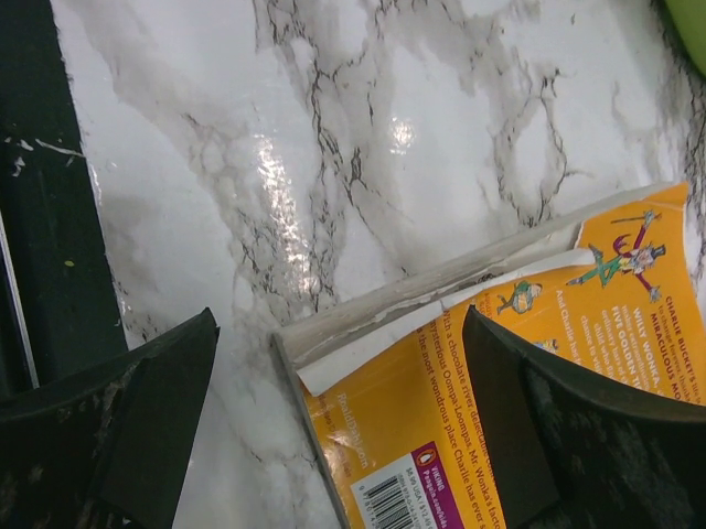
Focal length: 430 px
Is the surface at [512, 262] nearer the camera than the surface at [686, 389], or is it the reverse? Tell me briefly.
The surface at [512, 262] is closer.
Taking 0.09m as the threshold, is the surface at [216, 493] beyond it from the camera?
Yes
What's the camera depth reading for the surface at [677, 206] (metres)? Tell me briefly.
I'd say 0.200m.
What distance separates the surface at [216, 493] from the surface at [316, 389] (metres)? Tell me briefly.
It's about 0.061m.
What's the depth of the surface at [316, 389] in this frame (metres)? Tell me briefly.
I'd say 0.141m.
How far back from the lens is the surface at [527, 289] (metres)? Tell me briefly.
Roughly 0.178m from the viewpoint.
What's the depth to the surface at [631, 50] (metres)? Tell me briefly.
Around 0.236m.
